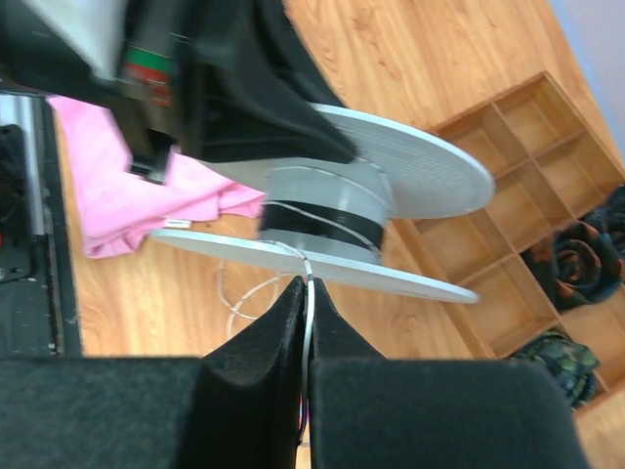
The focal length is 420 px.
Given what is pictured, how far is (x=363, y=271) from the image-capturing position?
7.57 inches

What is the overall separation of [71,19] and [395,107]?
1.659 ft

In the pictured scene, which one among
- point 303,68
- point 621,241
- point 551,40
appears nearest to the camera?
point 303,68

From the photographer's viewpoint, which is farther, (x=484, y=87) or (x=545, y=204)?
(x=484, y=87)

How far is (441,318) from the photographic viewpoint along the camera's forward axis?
48.6 cm

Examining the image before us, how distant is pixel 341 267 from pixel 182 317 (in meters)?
0.350

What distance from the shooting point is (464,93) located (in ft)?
1.831

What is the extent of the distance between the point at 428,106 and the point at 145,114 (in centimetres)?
48.5

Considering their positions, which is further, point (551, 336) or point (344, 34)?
point (344, 34)

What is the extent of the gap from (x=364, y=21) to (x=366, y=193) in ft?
1.476

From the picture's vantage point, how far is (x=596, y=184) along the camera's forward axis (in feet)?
1.698

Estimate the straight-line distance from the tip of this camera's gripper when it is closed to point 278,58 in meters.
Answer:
0.084

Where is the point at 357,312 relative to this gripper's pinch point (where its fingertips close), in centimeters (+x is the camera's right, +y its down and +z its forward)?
(5.5, 7.2, 34.0)

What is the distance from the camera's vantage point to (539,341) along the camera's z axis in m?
0.431

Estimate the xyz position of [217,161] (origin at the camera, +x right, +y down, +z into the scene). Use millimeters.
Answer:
(-45, -34, 199)

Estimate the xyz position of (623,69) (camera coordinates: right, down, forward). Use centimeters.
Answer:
(39.1, -20.7, 50.8)

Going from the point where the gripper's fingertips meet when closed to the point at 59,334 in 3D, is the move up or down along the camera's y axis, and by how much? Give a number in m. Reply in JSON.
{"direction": "down", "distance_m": 0.096}

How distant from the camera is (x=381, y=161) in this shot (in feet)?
0.723

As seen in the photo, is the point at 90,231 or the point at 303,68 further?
the point at 90,231

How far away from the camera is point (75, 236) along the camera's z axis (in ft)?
1.681

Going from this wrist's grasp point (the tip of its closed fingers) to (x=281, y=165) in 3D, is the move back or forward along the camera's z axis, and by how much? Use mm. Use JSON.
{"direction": "forward", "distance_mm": 87}

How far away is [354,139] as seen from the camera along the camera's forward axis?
20.2 cm

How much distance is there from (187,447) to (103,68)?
10.0 centimetres

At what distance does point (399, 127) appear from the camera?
0.185 metres

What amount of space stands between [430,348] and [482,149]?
0.261 metres

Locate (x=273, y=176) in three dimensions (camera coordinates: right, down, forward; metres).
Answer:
(-0.022, -0.033, 0.243)

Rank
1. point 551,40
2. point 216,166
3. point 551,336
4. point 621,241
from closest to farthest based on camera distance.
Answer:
point 216,166
point 551,336
point 621,241
point 551,40
